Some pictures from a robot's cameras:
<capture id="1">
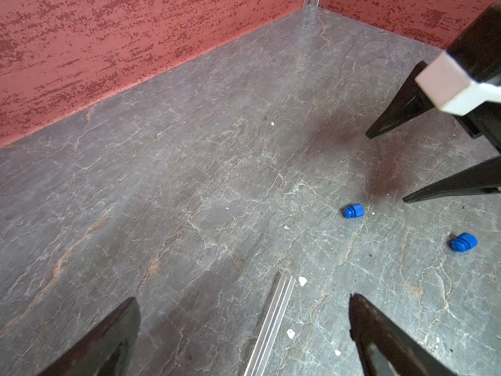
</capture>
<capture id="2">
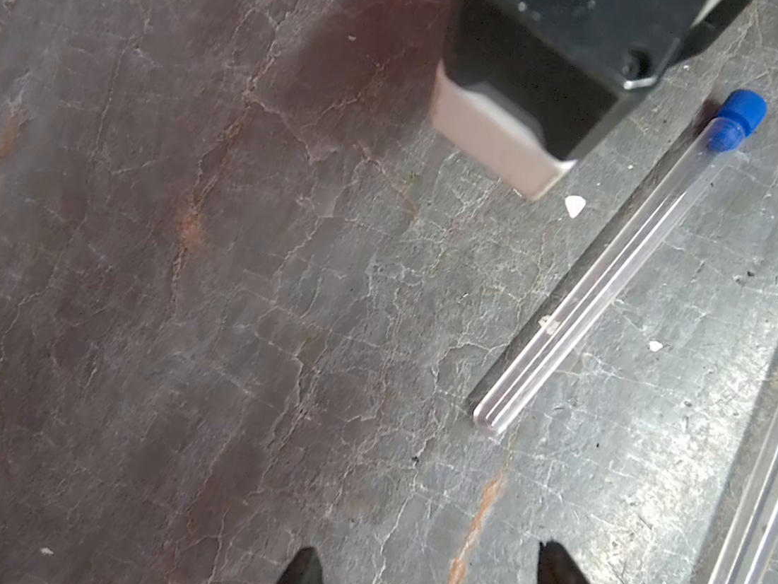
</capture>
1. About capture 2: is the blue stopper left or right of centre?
Right
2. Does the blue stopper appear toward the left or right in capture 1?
Right
